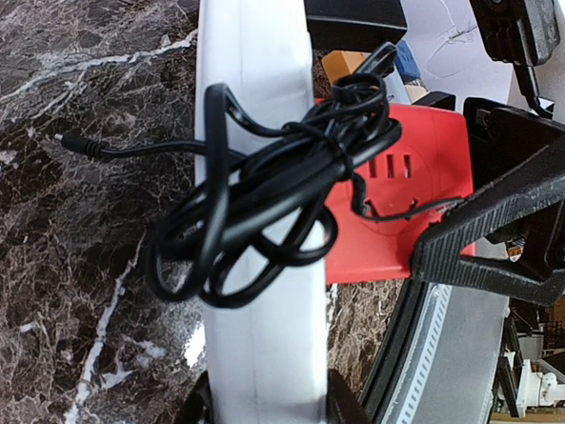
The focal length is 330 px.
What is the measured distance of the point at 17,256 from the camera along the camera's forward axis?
0.128 m

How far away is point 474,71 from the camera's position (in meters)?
0.562

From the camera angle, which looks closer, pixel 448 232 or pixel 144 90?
pixel 448 232

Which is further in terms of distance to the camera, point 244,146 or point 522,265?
point 522,265

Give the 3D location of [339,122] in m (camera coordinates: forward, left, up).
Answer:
(0.071, -0.013, 0.020)

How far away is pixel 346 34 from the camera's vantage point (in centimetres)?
12.3

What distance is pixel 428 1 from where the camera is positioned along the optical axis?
0.502 meters

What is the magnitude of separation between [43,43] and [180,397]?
0.214 metres

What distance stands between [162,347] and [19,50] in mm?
204

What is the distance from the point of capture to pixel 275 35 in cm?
7.9

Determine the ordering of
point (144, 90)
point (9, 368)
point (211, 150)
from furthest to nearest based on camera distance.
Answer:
point (144, 90) → point (9, 368) → point (211, 150)

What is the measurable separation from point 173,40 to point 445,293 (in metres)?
0.452

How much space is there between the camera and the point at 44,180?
0.144 metres

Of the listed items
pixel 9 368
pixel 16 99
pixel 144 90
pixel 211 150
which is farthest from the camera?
pixel 144 90

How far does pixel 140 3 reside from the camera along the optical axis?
201 millimetres

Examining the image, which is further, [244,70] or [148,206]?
[148,206]

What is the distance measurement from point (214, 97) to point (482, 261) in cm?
9.4

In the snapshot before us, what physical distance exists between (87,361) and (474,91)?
2.513ft

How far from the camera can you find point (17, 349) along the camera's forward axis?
11.7cm

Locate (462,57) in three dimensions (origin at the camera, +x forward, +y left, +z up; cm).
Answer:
(55.4, -37.4, 31.6)

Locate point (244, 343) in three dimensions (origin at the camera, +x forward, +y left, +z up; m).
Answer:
(0.073, 0.009, -0.031)

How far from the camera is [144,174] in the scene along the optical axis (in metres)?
0.186

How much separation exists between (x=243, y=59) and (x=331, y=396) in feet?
0.298
